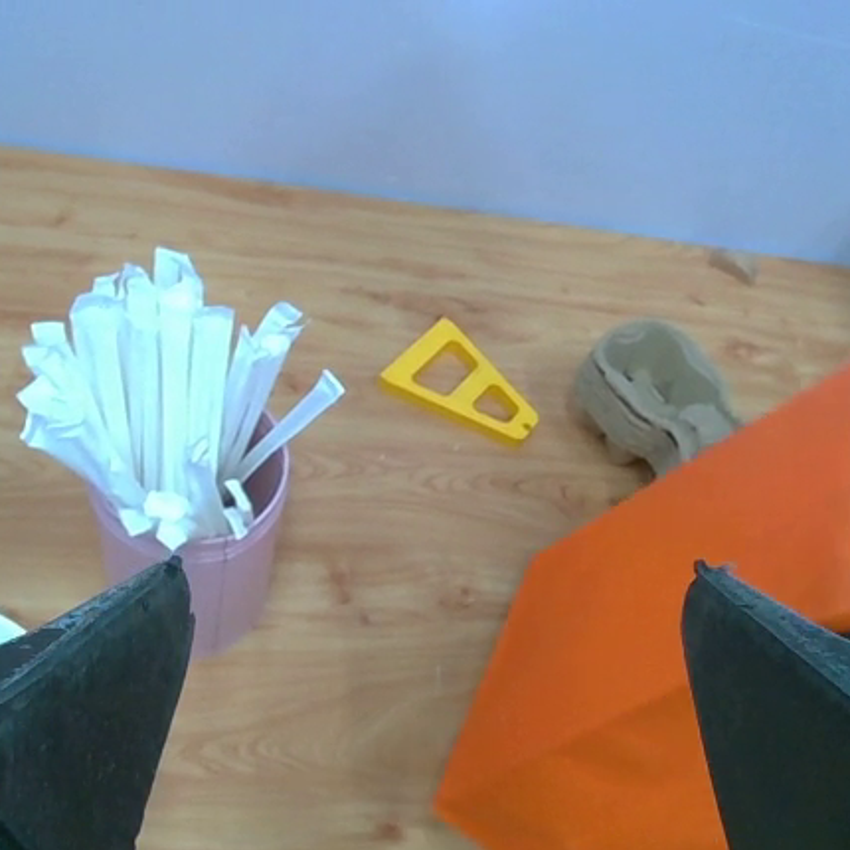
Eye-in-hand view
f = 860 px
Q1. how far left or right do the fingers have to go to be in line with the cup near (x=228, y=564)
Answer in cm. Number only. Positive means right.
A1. -11.3

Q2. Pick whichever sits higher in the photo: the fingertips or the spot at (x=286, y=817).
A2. the fingertips

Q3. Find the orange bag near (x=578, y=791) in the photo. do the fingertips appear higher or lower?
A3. higher

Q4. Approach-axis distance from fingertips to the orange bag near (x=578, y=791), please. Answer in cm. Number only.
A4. 6.6

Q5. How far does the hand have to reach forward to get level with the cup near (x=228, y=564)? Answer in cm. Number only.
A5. 16.9

